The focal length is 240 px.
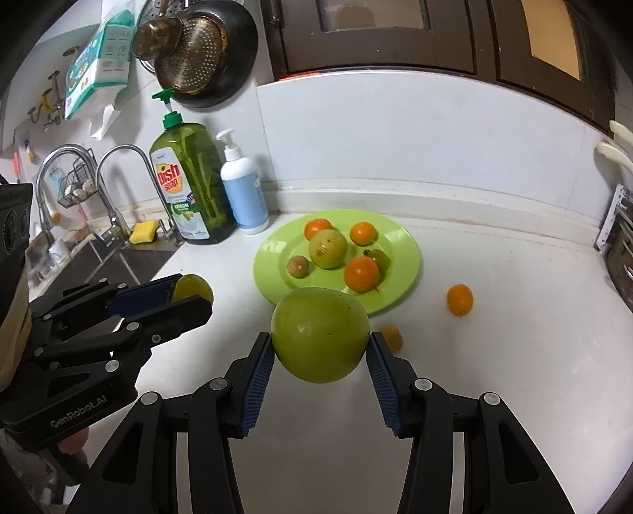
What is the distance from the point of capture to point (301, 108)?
1.069 feet

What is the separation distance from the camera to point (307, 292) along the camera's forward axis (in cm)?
11.2

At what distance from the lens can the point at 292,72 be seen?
0.331 m

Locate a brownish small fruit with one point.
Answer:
(391,336)

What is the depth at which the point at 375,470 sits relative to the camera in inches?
5.64

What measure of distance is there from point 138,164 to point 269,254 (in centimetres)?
50.1

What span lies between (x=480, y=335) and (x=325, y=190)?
332 millimetres

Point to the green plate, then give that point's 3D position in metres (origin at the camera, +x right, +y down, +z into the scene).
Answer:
[403,241], at (0.115, -0.042, 0.320)

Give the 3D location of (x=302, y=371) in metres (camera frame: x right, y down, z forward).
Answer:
(-0.008, 0.044, 0.102)

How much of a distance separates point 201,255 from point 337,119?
1.062 ft

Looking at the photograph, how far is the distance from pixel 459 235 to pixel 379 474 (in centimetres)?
34.9

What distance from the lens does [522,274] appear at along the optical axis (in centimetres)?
26.6

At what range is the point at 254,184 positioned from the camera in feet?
1.184

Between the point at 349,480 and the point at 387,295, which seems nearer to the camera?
the point at 349,480

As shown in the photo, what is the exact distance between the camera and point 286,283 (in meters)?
0.300

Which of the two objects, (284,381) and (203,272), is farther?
(203,272)

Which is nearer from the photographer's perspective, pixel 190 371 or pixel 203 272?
pixel 190 371

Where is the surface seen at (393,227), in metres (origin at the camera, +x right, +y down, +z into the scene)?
(0.109, -0.066, 0.345)

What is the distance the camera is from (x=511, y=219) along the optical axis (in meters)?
0.329
